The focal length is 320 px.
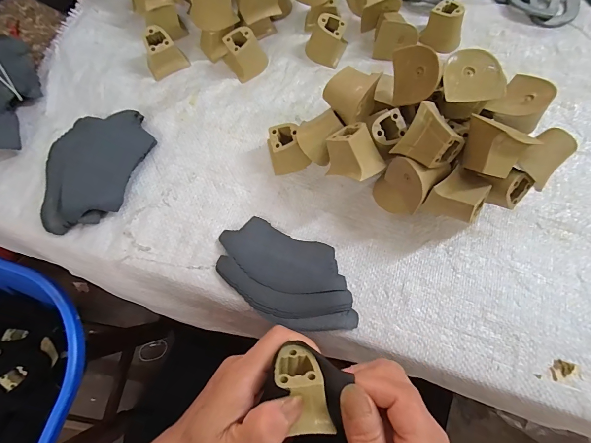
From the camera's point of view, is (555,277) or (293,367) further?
(555,277)

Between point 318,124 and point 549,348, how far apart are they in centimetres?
28.4

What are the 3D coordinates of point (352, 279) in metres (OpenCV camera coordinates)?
(0.054, 0.054, 0.299)

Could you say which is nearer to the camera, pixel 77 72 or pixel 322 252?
pixel 322 252

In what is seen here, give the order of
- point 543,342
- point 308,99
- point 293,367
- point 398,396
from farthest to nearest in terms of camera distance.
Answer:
point 308,99, point 543,342, point 293,367, point 398,396

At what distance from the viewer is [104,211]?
0.311m

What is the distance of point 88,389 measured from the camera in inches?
34.96

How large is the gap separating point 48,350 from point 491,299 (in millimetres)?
540

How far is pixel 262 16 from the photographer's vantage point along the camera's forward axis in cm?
36.3

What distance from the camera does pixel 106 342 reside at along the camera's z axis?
78.5 cm

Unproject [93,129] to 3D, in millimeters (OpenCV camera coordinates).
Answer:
(-207, -95, 332)

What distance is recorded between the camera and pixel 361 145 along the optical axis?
25.7 centimetres

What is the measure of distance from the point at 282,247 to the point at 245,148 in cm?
12.0

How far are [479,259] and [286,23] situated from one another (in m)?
0.353

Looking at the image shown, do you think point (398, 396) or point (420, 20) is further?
point (420, 20)

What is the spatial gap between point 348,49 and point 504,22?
0.628 feet

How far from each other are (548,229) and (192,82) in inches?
16.04

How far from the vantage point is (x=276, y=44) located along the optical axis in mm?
390

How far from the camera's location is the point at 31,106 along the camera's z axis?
1.190ft

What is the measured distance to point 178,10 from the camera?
0.381 metres

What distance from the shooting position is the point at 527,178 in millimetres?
250

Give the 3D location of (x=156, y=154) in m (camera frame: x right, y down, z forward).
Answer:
(-0.149, -0.071, 0.344)

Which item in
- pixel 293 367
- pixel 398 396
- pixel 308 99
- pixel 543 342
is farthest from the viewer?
pixel 308 99
